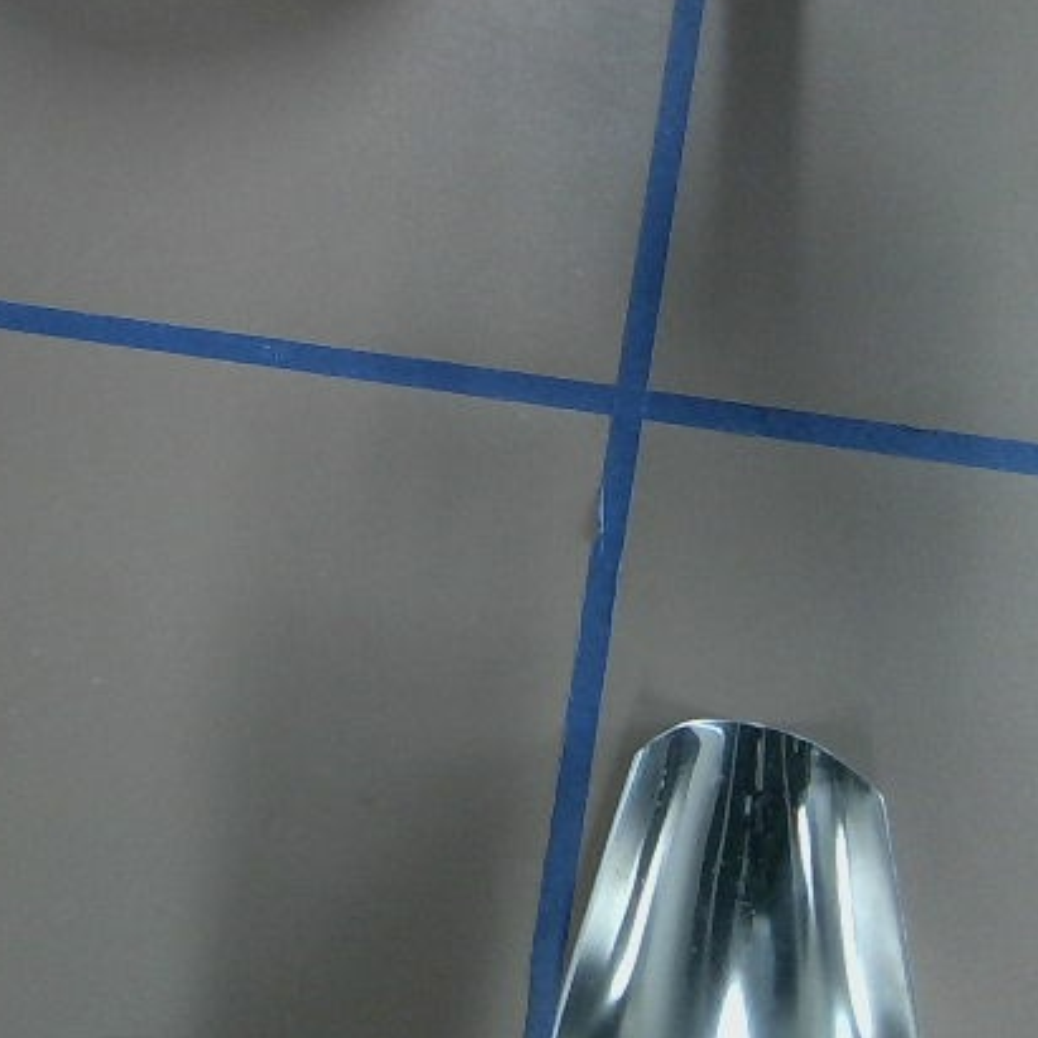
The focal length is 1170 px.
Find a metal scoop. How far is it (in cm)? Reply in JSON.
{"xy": [746, 920], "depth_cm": 33.5}
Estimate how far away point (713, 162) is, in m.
0.393
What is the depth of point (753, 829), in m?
0.342
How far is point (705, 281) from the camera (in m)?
0.386
